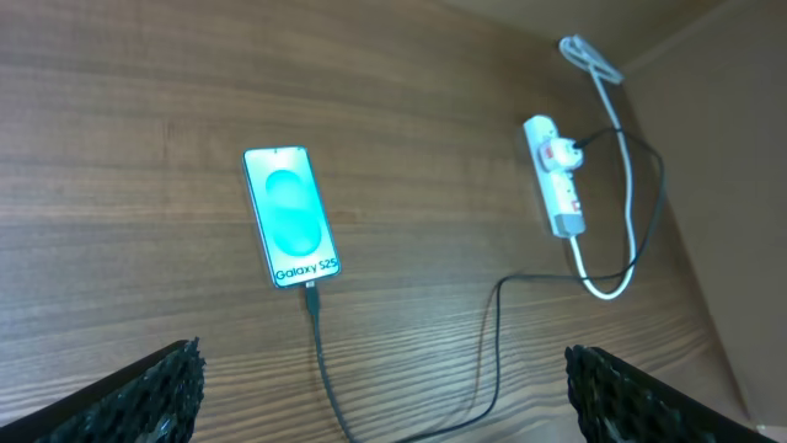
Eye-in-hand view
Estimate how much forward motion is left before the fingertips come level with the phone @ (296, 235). 282 millimeters
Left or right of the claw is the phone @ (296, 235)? Left
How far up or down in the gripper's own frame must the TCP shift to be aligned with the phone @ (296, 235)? Down 115 millimeters
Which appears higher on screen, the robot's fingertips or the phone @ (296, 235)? The phone @ (296, 235)
